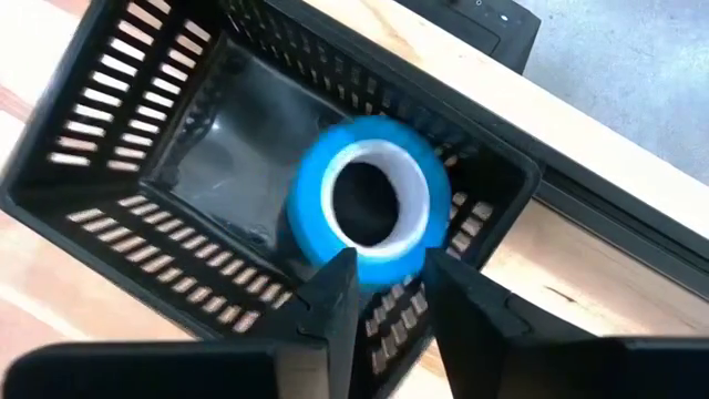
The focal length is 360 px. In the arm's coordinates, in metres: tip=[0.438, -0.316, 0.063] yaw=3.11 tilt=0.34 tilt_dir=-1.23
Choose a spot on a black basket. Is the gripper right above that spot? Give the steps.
Black basket: pixel (144, 211)
Going straight down, the gripper lands at: (398, 241)
Error right in the picture ~ -0.111 m
Error up in the picture ~ 0.010 m
Picture right, in the arm's axes = (cos(yaw), sin(yaw)) = (cos(3.11), sin(3.11)) = (-1.000, 0.032)
Picture up, in the arm's axes = (-sin(yaw), cos(yaw)) = (-0.032, -1.000)
Move = error right * picture right + error up * picture up = -0.111 * (-1.000, 0.032) + 0.010 * (-0.032, -1.000) = (0.111, -0.014) m
Goal = tip + move = (0.438, -0.316) + (0.111, -0.014) = (0.549, -0.330) m
Length of the move = sqrt(0.111**2 + (-0.014)**2) = 0.112 m
Lined up (within 0.02 m)? 0.112 >= 0.02, so no
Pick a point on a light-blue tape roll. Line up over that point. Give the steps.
Light-blue tape roll: pixel (371, 202)
Going straight down, the gripper lands at: (398, 241)
Error right in the picture ~ -0.012 m
Error up in the picture ~ 0.015 m
Picture right, in the arm's axes = (cos(yaw), sin(yaw)) = (cos(3.11), sin(3.11)) = (-1.000, 0.032)
Picture up, in the arm's axes = (-sin(yaw), cos(yaw)) = (-0.032, -1.000)
Move = error right * picture right + error up * picture up = -0.012 * (-1.000, 0.032) + 0.015 * (-0.032, -1.000) = (0.012, -0.015) m
Goal = tip + move = (0.438, -0.316) + (0.012, -0.015) = (0.450, -0.331) m
Length of the move = sqrt(0.012**2 + (-0.015)**2) = 0.019 m
Lined up before moving (within 0.02 m)? 0.019 < 0.02, so yes
